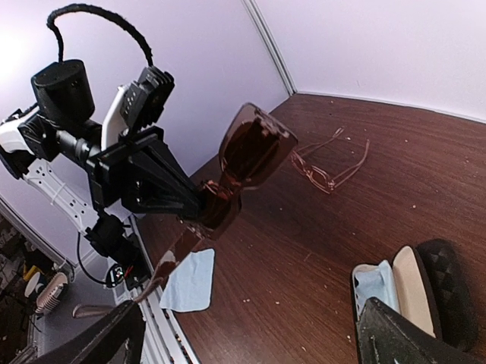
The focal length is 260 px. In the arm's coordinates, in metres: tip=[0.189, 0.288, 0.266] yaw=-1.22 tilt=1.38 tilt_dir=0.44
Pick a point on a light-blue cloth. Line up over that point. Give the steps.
Light-blue cloth: pixel (377, 282)
Where the gripper would land: below the picture
Offset right in the picture: about 0.074 m
Offset up in the picture: about 0.112 m
Picture right, in the arm's axes = (cos(yaw), sin(yaw)) = (cos(-1.22), sin(-1.22)) = (0.344, -0.939)
Picture up, in the arm's axes = (-sin(yaw), cos(yaw)) = (0.939, 0.344)
Move = offset right * picture right + offset up * picture up = 0.074 * (0.344, -0.939) + 0.112 * (0.939, 0.344) = (0.131, -0.031) m
New position = tip + move = (0.189, 0.288) + (0.131, -0.031) = (0.320, 0.257) m
Distance to move = sqrt(0.131^2 + (-0.031)^2) = 0.135 m
Lined up before the move (within 0.02 m)? 0.135 >= 0.02, so no
